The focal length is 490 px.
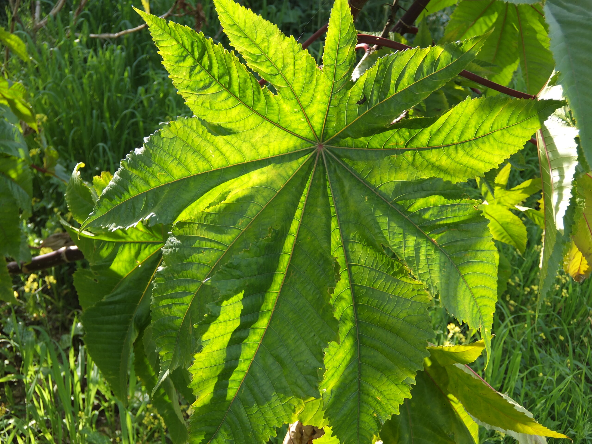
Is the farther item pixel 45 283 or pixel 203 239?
pixel 45 283

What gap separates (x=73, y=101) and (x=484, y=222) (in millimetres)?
3071

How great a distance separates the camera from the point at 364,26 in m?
4.35

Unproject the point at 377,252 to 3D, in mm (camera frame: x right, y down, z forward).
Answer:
(101, 37, 609)

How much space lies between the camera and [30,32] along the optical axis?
3.34 meters

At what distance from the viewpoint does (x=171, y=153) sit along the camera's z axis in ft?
1.98

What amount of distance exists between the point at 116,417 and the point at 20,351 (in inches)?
21.4

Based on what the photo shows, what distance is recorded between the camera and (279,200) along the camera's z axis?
63 centimetres

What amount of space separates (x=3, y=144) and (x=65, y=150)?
198cm

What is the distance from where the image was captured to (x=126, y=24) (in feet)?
12.6

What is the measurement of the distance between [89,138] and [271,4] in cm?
225

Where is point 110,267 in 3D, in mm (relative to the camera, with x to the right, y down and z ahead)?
(-335, 83, 891)

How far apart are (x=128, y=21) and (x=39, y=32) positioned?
699 mm

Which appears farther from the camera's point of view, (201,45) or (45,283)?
(45,283)

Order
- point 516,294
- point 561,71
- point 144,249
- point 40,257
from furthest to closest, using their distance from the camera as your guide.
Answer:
point 516,294, point 40,257, point 144,249, point 561,71

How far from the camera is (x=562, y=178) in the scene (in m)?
0.60

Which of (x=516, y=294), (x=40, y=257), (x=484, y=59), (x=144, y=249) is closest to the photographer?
(x=144, y=249)

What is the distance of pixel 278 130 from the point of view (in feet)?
2.09

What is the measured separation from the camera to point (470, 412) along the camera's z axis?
29.7 inches

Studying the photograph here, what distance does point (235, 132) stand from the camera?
620 millimetres

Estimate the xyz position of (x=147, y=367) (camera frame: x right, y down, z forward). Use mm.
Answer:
(-270, 263, 894)

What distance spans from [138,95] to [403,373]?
311 centimetres

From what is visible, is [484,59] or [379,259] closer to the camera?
[379,259]
